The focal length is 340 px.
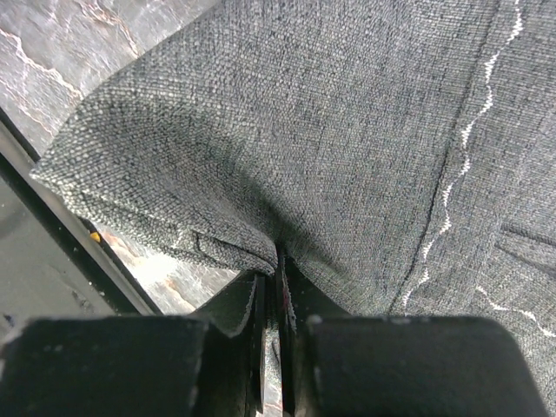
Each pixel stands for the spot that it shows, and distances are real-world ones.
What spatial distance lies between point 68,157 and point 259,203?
0.204 feet

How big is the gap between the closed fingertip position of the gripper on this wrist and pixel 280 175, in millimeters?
43

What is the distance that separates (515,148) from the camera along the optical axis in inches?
4.79

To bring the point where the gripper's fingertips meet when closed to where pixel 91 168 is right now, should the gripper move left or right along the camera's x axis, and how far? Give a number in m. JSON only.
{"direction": "left", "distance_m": 0.044}

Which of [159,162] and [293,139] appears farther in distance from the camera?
[293,139]

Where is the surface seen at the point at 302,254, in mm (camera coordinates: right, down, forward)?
(11, 18, 136)

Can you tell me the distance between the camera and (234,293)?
9.3 centimetres

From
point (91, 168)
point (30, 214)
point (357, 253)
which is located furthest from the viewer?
point (30, 214)

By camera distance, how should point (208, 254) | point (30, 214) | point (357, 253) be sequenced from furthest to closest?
point (30, 214)
point (357, 253)
point (208, 254)

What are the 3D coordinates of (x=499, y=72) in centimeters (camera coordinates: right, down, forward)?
(7.6, -4.7, 11.5)

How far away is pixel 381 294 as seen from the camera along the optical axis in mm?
149

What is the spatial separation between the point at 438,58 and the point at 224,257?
9.8 centimetres

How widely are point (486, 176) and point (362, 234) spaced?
5.1 cm

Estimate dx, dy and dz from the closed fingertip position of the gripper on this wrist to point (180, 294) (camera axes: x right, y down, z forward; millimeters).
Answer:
(-47, 22, 22)

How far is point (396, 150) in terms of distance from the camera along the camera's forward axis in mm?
126

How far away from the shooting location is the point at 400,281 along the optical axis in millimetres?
146

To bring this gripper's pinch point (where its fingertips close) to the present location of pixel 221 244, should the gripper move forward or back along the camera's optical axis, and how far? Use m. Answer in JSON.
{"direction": "back", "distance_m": 0.043}

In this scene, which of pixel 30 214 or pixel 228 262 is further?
pixel 30 214

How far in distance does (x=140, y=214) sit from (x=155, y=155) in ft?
0.057

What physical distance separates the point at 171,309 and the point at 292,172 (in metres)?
0.103

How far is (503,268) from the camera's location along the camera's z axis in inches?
5.45

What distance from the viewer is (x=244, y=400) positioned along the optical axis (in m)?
0.072

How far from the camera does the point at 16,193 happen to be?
0.162 m

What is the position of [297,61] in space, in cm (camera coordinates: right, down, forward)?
(0.7, -5.0, 11.4)

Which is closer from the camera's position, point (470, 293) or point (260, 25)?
point (260, 25)

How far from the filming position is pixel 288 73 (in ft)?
0.375

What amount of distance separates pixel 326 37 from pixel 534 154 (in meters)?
0.086
